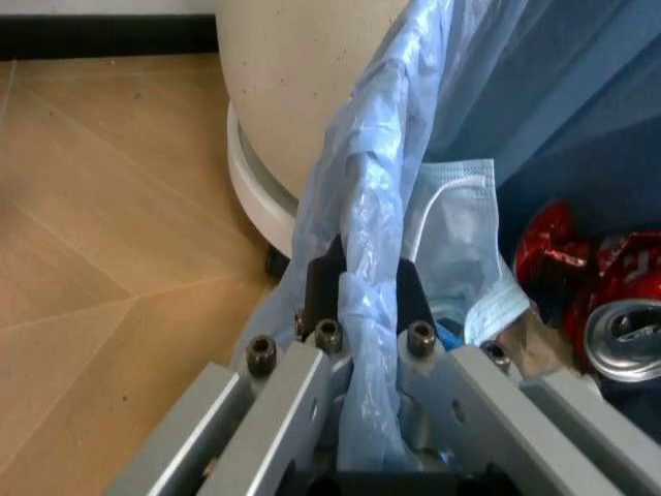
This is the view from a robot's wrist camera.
Input: What distance separates the pale blue face mask at (459, 248) from the camera? Reply in plain English.
Output: Roughly 18.4 centimeters.
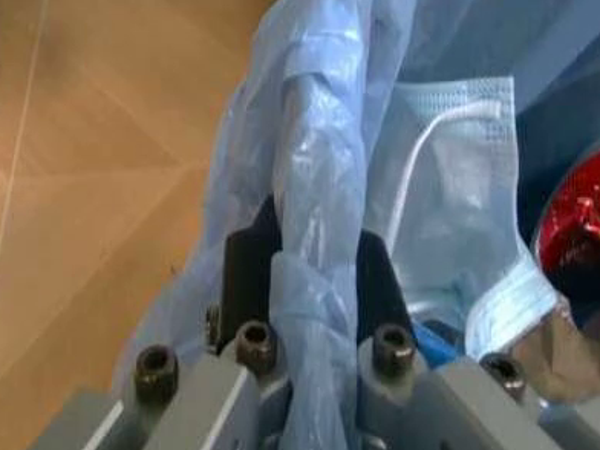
Input: What distance separates the folded bag at (303, 156) from the camera? Reply in plain English.
Output: Roughly 9.7 centimeters.
